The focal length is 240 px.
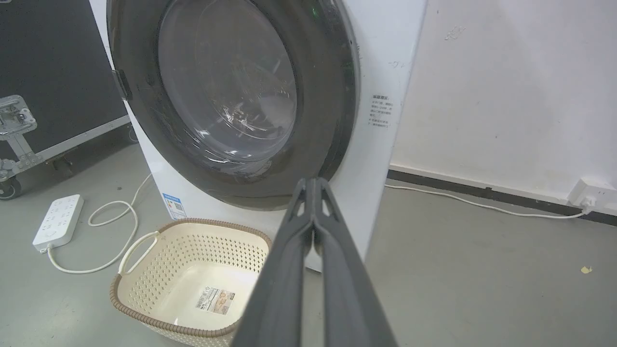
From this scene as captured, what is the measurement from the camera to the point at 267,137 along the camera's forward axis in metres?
0.483

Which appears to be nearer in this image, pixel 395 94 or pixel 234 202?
pixel 395 94

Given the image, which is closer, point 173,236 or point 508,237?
point 173,236

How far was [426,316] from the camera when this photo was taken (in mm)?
551

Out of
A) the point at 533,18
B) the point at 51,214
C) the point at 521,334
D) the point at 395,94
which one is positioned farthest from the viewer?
the point at 51,214

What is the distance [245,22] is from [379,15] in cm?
21.3

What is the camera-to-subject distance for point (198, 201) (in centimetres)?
64.0

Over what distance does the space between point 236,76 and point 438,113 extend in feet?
2.234

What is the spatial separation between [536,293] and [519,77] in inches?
23.76

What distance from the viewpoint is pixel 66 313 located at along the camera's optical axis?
537 mm

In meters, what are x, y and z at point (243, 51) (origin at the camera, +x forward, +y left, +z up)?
(0.406, 0.110, 0.211)

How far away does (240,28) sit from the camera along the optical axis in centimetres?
38.2

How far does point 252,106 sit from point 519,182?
942 mm

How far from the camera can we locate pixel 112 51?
432 millimetres

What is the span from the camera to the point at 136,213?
82.4 cm

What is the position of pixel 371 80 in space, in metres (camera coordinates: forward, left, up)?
(0.321, -0.089, 0.127)

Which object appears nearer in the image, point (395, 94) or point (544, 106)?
point (395, 94)

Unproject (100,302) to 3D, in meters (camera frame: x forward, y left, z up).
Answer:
(0.565, 0.519, -0.327)

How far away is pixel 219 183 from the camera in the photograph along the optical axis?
504 millimetres

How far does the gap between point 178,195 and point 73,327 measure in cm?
37.9

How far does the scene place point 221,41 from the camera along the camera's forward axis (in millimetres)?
411

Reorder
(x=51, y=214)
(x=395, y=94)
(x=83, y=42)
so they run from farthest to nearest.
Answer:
(x=83, y=42), (x=51, y=214), (x=395, y=94)

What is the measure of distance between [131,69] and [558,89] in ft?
3.575
